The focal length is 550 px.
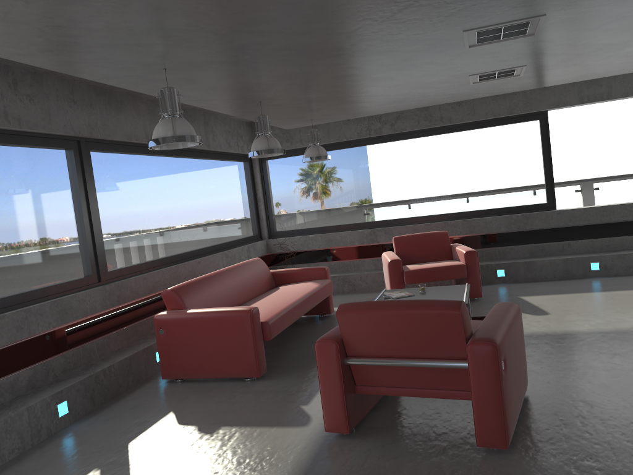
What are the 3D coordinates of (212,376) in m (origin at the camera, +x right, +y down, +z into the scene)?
(-0.96, 1.29, 5.06)

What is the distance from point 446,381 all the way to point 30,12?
3027mm

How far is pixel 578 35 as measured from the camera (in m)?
4.52

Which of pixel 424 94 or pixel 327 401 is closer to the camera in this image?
pixel 327 401

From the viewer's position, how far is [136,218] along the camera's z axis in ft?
20.8

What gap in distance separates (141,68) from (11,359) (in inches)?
98.3

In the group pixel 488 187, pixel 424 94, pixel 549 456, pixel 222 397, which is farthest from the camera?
pixel 488 187

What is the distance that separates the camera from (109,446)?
3.91 metres

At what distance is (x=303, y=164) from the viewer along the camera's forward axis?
9.42 meters

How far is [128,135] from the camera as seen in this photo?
6.09m

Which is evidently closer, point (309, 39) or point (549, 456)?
point (549, 456)

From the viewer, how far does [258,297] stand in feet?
21.6

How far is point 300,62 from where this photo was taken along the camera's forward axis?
4277 millimetres

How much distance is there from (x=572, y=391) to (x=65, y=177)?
15.7 feet

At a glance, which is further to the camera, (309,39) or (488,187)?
(488,187)

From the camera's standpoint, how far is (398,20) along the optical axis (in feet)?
11.6

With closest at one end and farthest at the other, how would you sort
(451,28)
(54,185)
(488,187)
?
(451,28), (54,185), (488,187)

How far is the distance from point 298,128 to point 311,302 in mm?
3913

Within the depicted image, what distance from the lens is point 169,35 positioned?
129 inches

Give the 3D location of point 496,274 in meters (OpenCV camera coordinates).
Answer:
(2.66, 0.55, 8.13)

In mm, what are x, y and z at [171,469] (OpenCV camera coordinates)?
(-910, 1453, 3441)

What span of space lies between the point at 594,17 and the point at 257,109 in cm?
346

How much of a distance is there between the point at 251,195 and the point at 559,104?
5017 mm
